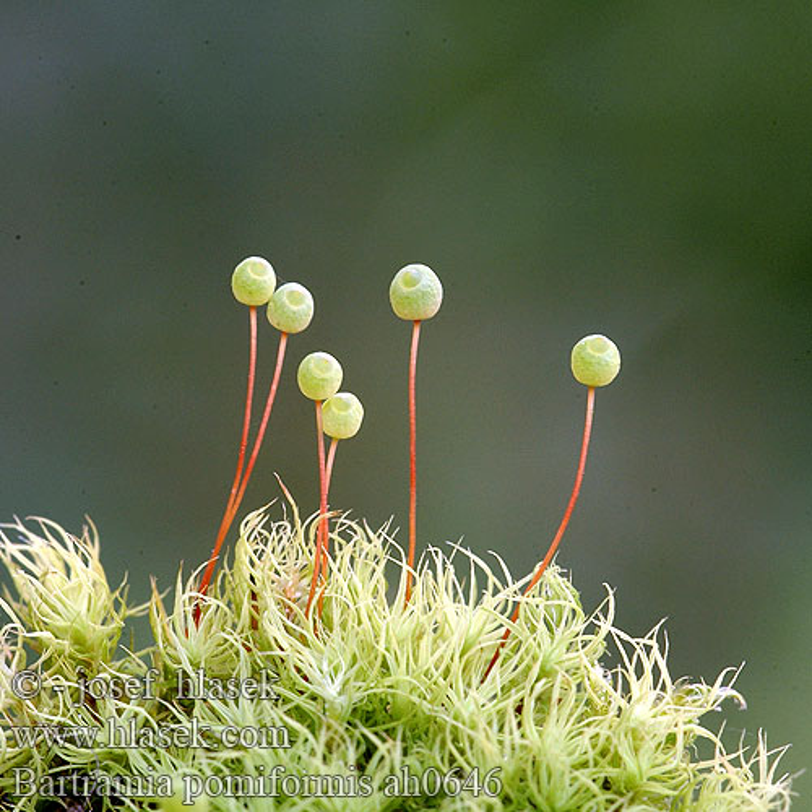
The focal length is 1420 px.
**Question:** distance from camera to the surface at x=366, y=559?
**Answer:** 2.0 in

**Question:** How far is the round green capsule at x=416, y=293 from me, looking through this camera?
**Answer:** 1.9 in

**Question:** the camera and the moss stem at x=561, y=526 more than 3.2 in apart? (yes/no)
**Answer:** no

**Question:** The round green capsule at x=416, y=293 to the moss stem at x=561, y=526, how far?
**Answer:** 0.4 in

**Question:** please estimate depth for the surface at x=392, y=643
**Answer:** 1.8 in

